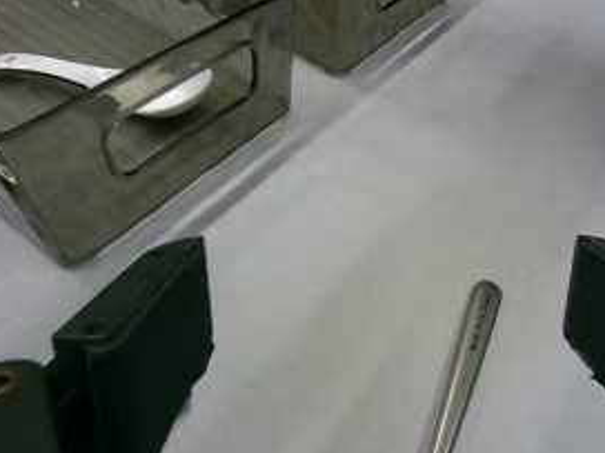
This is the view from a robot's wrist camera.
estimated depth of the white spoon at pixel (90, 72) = 27.2 cm
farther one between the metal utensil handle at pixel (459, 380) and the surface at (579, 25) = the surface at (579, 25)
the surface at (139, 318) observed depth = 7.2 cm
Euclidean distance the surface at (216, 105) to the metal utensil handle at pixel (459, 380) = 19.6 cm
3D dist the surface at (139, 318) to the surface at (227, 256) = 15.1 cm
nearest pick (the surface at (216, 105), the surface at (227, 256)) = the surface at (227, 256)
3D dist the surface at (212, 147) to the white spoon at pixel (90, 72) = 8.9 cm
